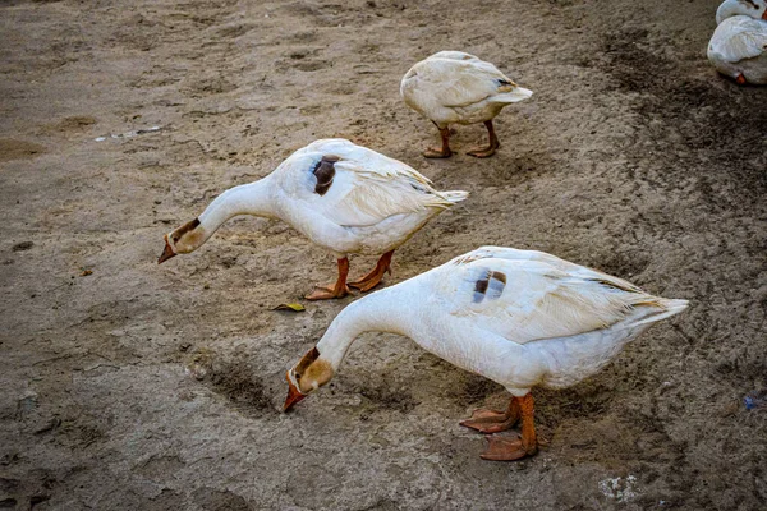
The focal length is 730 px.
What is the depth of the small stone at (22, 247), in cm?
486.3
